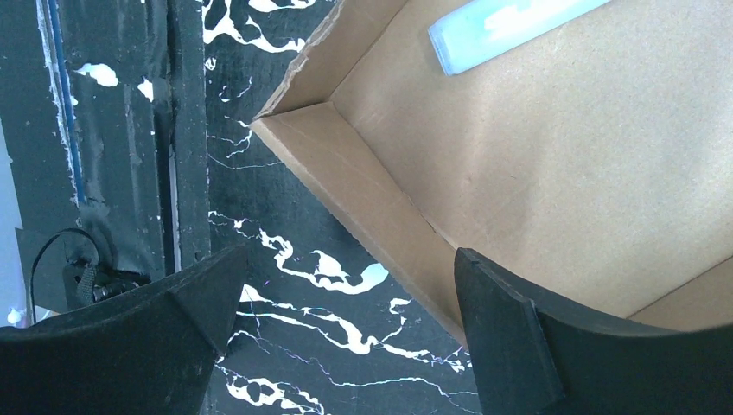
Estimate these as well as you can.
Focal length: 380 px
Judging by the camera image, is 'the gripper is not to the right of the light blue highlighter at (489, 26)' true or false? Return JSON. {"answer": "true"}
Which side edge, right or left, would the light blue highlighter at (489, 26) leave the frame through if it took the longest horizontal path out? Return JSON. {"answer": "left"}
